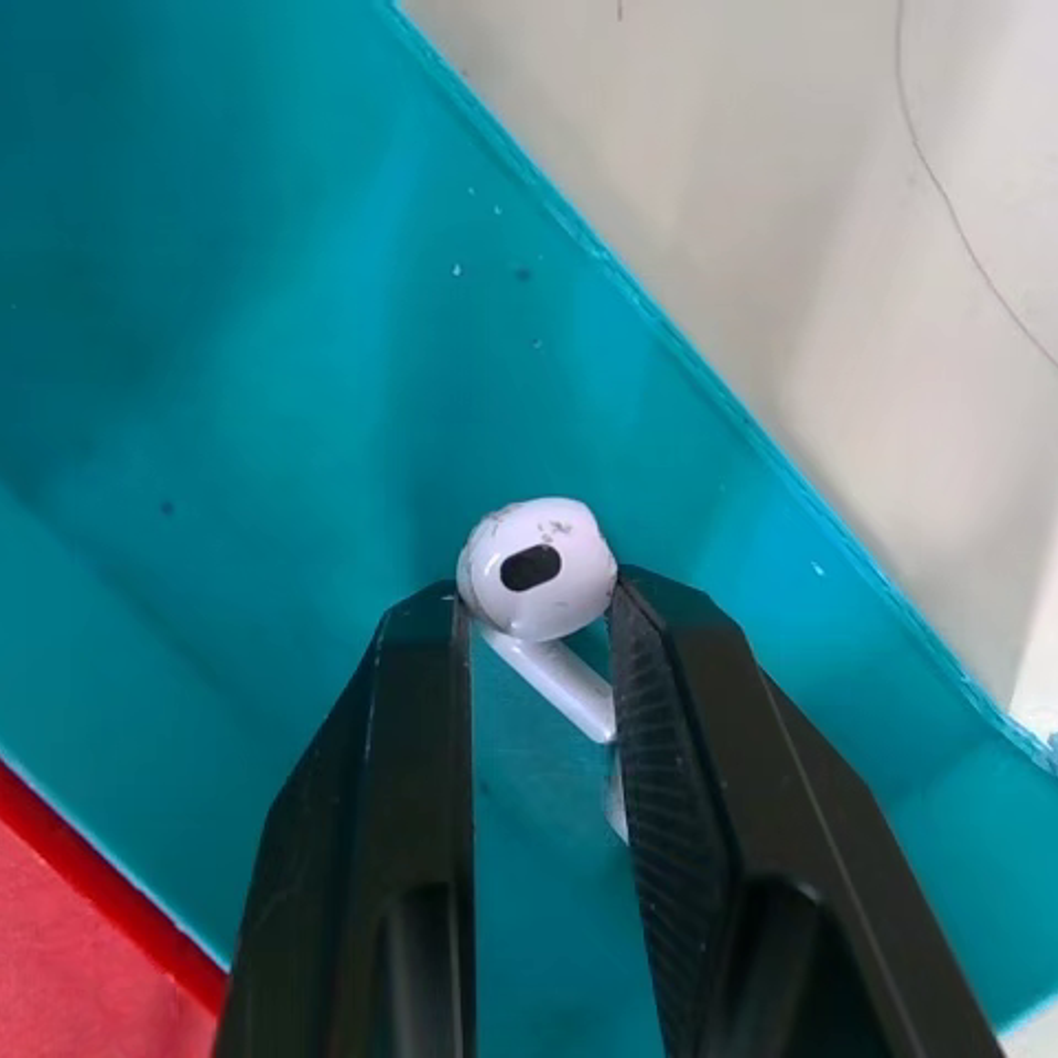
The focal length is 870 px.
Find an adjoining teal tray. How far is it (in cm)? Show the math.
Location: (236, 221)
Endpoints: (89, 834), (654, 309)
Size in the image = √((654 - 89)² + (834 - 309)²) = 771 px
Real size ≈ 8.2 cm
Distance from the camera = focal length × real size / size in the image = 870 × 8.2 / 771 = 9.3 cm
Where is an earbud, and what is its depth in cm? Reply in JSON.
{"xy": [534, 563], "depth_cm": 9.2}
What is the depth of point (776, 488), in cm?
10.7
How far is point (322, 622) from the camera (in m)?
0.108
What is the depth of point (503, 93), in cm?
9.7
